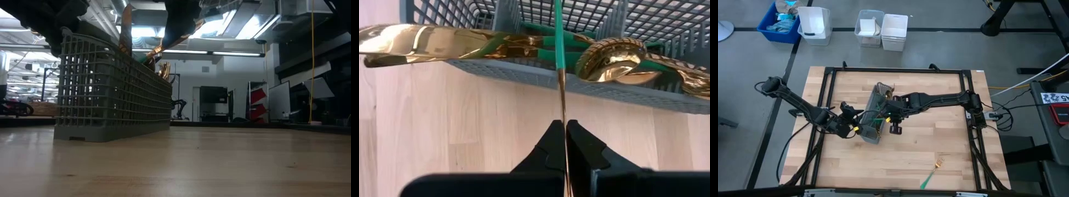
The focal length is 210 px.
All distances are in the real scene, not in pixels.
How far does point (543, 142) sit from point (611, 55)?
10.2 centimetres

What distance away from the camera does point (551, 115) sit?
28.2 centimetres

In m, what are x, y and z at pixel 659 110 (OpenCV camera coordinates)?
(0.178, 0.017, 0.281)

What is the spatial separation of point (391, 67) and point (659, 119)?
0.380 m

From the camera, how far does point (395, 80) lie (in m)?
0.288

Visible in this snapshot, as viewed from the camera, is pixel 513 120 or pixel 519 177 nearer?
pixel 519 177

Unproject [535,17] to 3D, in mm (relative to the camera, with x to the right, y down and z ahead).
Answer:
(2, -100, 252)

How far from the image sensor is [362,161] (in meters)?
0.281

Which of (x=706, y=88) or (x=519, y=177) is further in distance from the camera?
(x=706, y=88)

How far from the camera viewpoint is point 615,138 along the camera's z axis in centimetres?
27.9

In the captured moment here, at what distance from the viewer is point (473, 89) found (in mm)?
286

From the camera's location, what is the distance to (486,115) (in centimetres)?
28.3

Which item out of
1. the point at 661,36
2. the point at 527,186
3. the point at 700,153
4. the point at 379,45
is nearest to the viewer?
the point at 527,186

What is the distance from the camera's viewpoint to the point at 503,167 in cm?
27.8

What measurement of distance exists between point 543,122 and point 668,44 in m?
0.196

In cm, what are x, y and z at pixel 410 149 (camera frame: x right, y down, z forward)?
(-16.6, 6.9, 28.1)

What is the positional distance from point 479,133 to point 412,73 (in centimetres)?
12.3

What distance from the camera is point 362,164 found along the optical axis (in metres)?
0.281

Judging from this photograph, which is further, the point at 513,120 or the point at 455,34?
the point at 513,120

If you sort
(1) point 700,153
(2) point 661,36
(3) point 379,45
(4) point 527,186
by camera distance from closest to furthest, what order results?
(4) point 527,186 → (3) point 379,45 → (2) point 661,36 → (1) point 700,153

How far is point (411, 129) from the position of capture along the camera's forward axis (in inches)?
11.14

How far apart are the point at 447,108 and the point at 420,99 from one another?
3.8 centimetres
